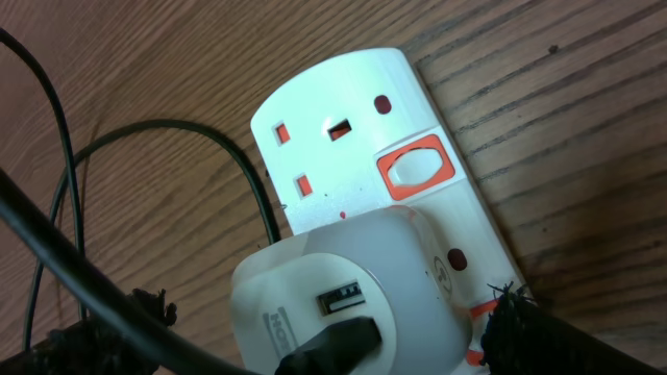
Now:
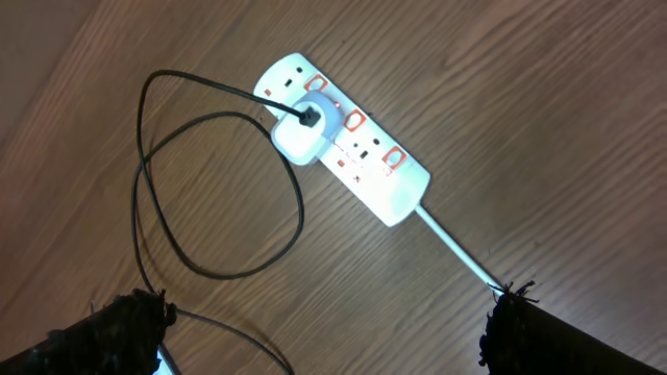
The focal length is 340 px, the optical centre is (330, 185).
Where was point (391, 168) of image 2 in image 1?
out of view
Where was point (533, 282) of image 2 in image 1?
out of view
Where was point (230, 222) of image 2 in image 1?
hidden
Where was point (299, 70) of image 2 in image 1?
[383, 105]
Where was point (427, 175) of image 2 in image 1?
out of view
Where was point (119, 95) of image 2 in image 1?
[74, 27]
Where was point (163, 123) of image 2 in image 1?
[116, 102]
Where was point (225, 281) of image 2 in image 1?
out of view
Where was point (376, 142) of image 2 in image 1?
out of view
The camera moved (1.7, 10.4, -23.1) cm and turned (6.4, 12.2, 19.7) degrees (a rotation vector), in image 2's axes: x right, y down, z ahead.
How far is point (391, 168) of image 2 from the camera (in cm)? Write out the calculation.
In image 1: out of view, so can't triangulate
Estimated depth ~ 32.7 cm
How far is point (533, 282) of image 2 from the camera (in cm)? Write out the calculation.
In image 1: out of view, so can't triangulate
Estimated depth ~ 32.6 cm
